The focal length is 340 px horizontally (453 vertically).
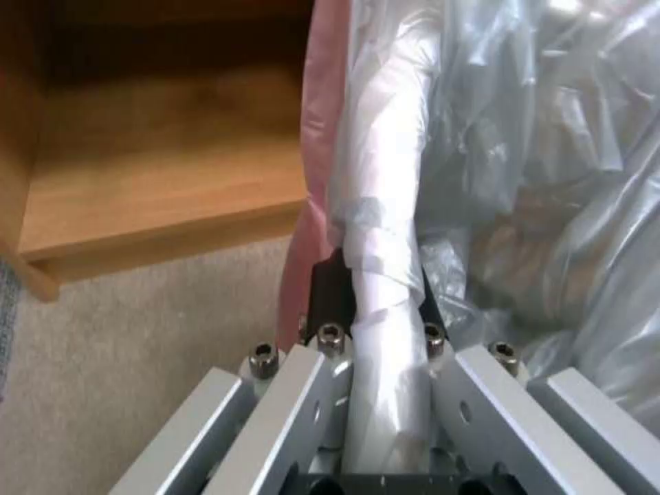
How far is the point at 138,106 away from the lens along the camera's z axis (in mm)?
432

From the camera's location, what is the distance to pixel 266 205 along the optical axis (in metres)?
0.391

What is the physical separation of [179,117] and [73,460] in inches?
11.95

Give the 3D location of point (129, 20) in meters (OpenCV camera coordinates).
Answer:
(-0.302, -0.251, 0.501)

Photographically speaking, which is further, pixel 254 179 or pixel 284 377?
pixel 254 179

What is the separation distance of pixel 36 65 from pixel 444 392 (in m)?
0.538

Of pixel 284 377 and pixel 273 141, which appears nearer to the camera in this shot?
pixel 284 377

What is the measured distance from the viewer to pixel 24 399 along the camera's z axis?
0.338 meters

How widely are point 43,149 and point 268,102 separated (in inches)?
10.42

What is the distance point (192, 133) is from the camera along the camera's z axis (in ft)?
1.391

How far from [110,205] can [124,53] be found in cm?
20.8

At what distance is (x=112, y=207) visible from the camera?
0.362 metres

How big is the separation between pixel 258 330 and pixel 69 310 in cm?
21.3

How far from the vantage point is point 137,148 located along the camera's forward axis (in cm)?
40.2

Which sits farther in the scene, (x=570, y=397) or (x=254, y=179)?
(x=254, y=179)

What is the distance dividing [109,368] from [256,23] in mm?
431

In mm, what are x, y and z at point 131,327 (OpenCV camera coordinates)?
(-227, 70, 382)

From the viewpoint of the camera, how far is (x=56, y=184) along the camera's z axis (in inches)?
14.37

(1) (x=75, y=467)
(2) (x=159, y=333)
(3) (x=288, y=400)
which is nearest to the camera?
(3) (x=288, y=400)

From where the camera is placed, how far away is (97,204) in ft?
1.185

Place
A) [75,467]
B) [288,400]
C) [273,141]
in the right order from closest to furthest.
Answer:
[288,400]
[75,467]
[273,141]

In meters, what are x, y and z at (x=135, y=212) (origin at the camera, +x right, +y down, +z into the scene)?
(-0.212, -0.027, 0.364)

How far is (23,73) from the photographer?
1.235 ft
